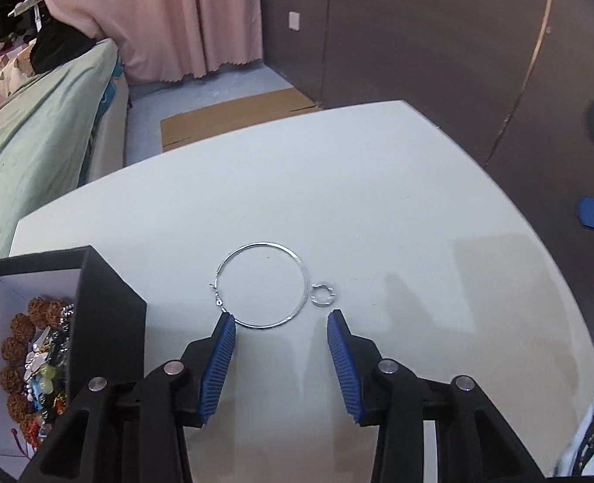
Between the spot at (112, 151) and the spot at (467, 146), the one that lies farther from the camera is the spot at (112, 151).
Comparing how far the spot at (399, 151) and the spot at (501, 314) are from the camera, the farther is the spot at (399, 151).
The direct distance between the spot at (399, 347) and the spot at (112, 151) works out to 84.9 cm.
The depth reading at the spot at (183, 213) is 16.8 cm.
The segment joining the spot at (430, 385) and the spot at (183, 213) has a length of 16.8 cm.
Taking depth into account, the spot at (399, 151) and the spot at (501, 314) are 15.5 cm apart.
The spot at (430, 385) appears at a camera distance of 7.2 cm.
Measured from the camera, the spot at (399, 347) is 12.5 cm away.
